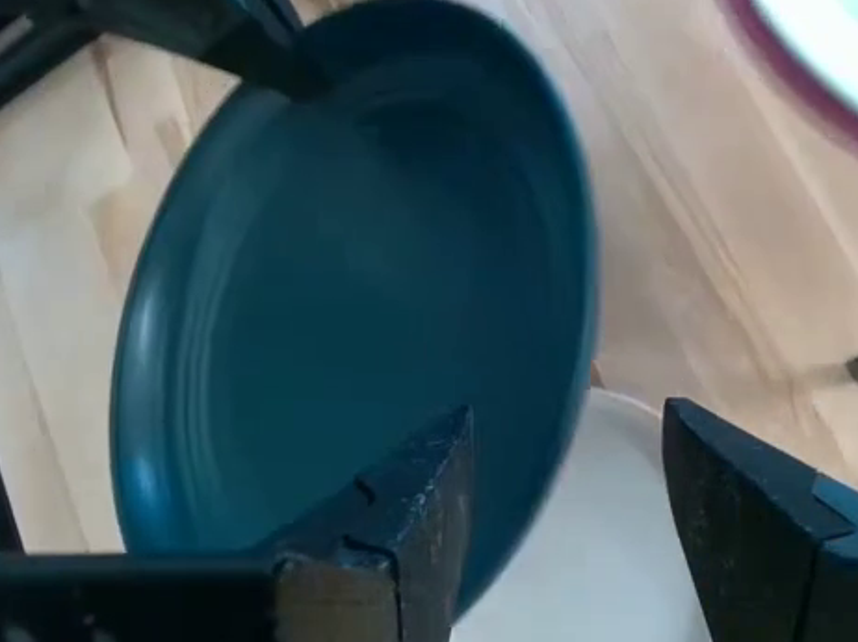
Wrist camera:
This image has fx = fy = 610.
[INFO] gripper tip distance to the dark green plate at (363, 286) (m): 0.111
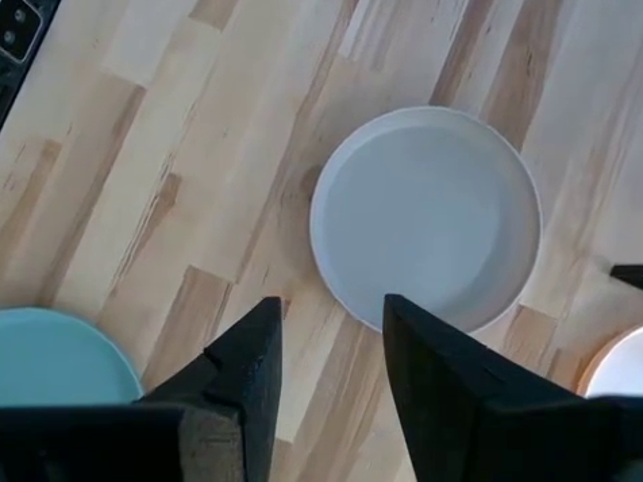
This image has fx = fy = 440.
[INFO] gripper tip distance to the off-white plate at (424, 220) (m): 0.277
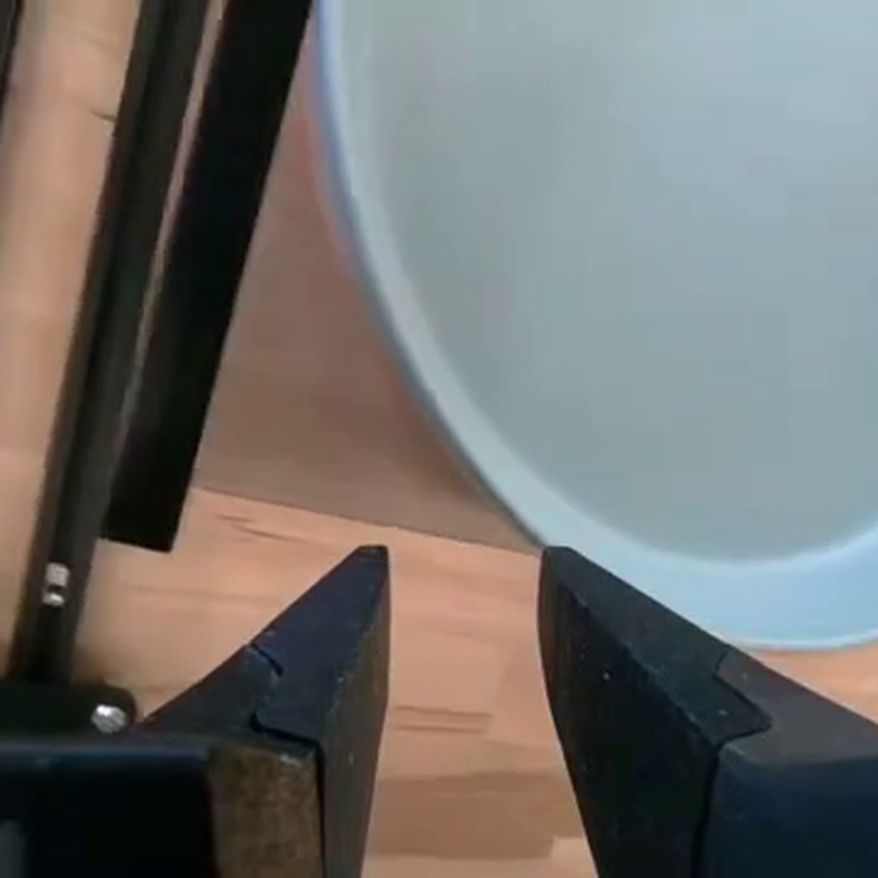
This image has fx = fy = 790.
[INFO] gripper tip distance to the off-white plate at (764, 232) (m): 0.109
